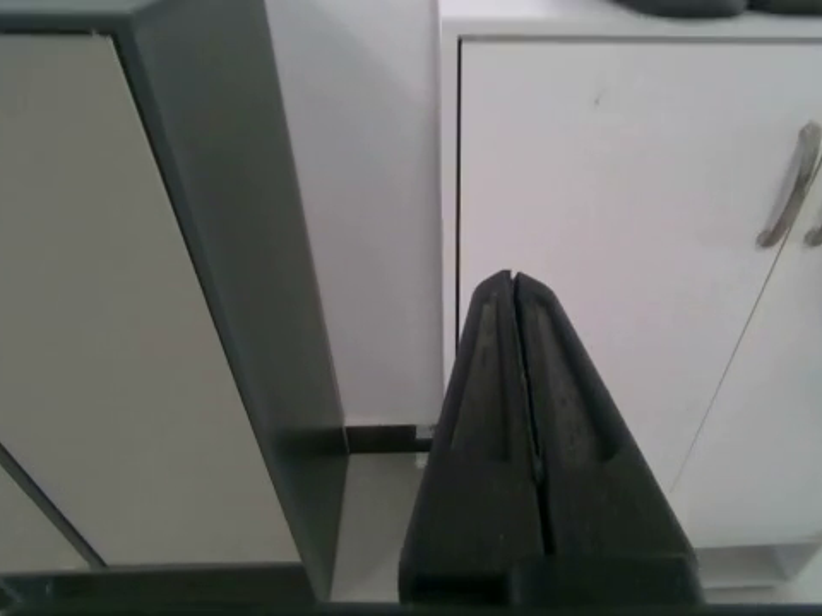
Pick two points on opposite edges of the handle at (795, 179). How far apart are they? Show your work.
Physical size ≈ 8.2 cm
Endpoints: (769, 246), (818, 124)
Size in the image = sqrt((818 - 769)^2 + (246 - 124)^2) = 131 px
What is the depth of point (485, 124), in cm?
29.5
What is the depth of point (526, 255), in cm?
35.8
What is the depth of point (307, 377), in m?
0.613
